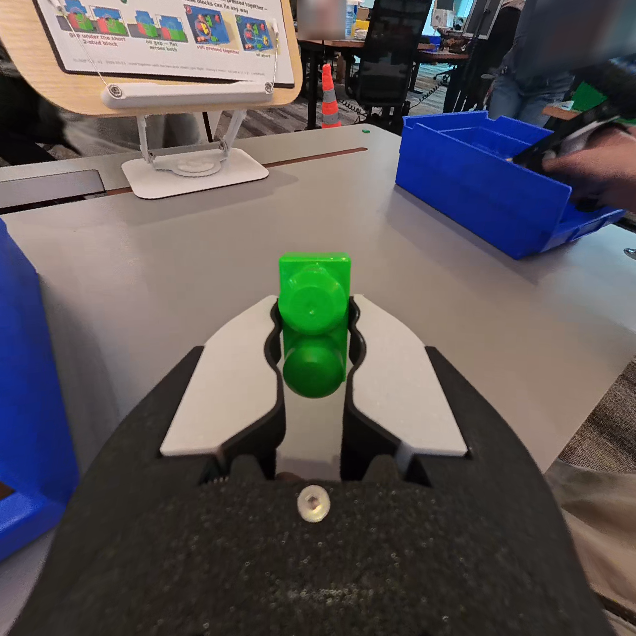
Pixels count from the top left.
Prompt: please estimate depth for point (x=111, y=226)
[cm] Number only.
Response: 35.8

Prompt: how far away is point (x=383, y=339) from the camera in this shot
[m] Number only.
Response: 0.096

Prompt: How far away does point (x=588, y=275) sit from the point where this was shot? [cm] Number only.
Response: 35.6

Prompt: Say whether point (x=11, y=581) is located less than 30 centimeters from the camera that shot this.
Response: Yes

